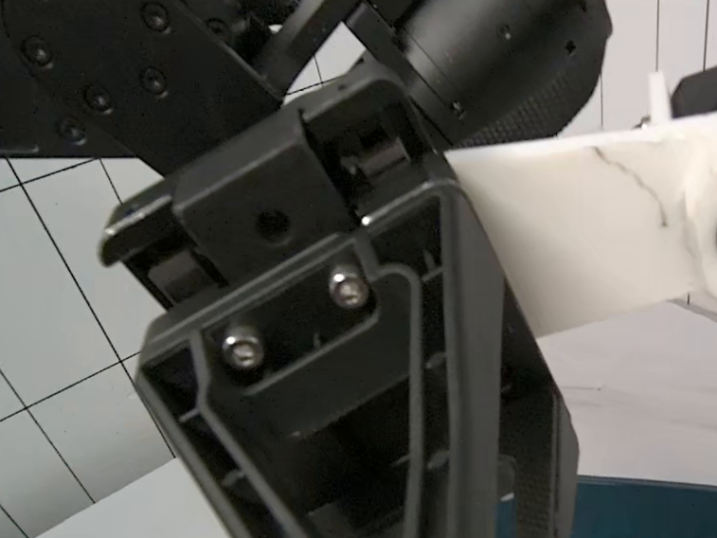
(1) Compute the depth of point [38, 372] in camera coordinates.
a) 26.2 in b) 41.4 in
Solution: a) 26.2 in
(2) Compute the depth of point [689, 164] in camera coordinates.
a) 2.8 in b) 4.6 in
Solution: b) 4.6 in
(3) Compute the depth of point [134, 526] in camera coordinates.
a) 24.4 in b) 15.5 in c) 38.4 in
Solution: a) 24.4 in
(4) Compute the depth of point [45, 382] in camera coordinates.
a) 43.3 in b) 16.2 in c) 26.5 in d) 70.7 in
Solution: c) 26.5 in
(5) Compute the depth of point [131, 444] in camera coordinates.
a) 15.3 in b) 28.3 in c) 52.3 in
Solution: b) 28.3 in
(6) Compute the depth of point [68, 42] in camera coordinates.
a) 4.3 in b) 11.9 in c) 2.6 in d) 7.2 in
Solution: d) 7.2 in
